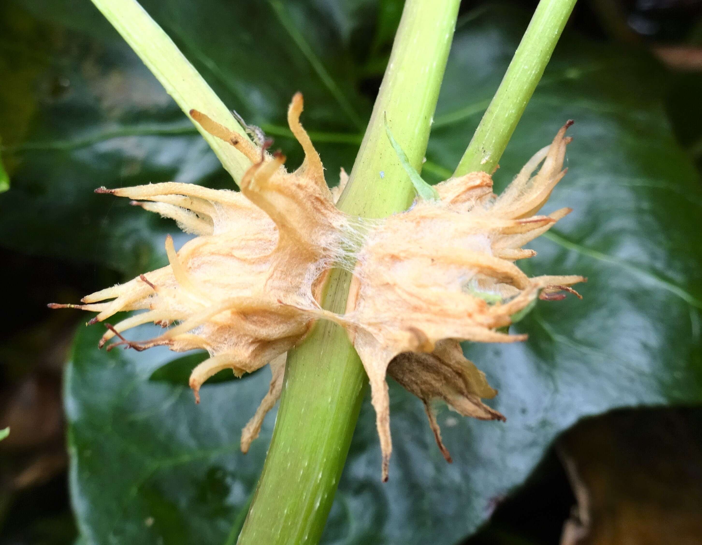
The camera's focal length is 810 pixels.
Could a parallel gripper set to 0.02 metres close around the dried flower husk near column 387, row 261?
no
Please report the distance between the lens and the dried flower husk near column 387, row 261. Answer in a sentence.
Looking through the camera, the dried flower husk near column 387, row 261 is about 6.5 centimetres away.
